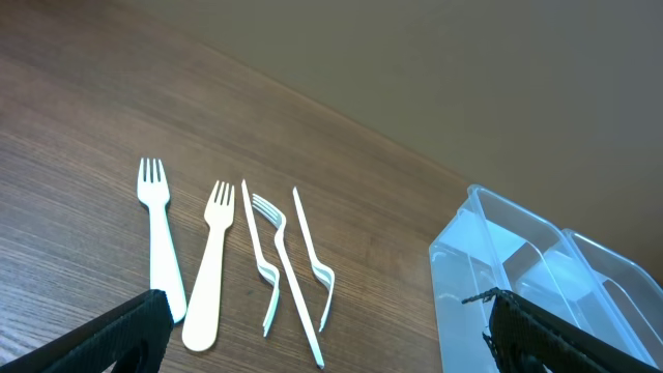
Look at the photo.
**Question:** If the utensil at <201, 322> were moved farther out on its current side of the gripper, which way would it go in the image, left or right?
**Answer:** left

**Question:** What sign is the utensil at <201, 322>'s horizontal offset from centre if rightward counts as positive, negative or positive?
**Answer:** negative

